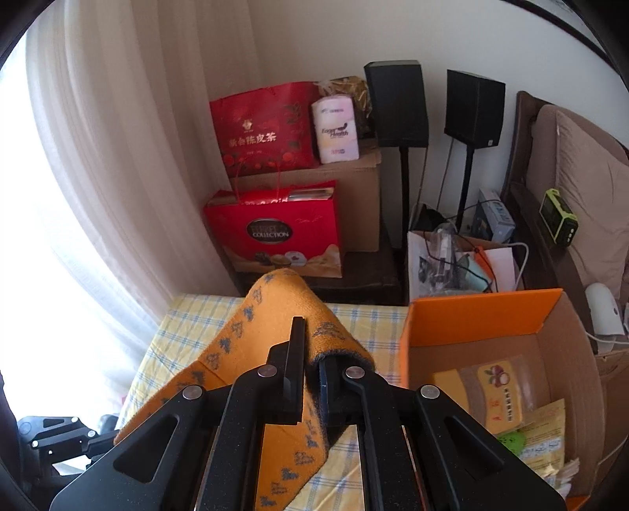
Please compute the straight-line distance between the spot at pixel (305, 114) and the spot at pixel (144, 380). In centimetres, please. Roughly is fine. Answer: 60 centimeters
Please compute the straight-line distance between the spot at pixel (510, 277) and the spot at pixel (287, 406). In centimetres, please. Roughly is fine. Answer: 70 centimeters
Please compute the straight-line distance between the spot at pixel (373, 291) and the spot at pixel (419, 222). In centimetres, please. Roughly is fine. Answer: 39 centimeters
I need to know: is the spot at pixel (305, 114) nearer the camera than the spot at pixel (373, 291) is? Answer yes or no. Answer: yes
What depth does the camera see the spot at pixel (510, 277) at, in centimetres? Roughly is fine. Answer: 49 centimeters
